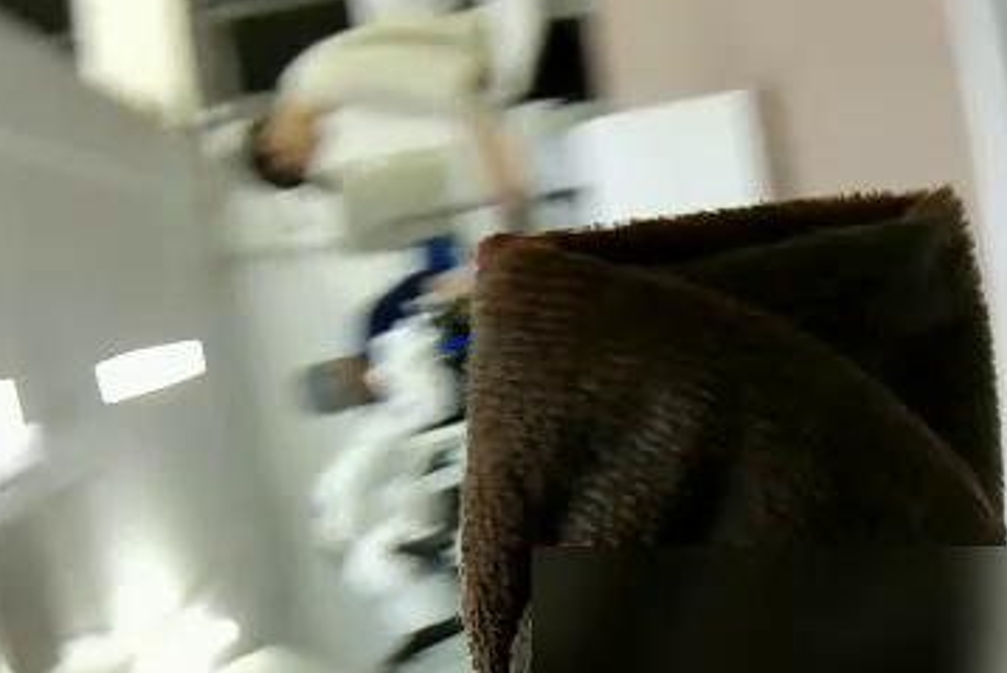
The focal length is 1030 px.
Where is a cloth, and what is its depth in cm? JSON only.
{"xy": [746, 420], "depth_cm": 12.1}
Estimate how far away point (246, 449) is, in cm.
553.3
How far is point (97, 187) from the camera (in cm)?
397.9
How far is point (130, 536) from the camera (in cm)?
375.5
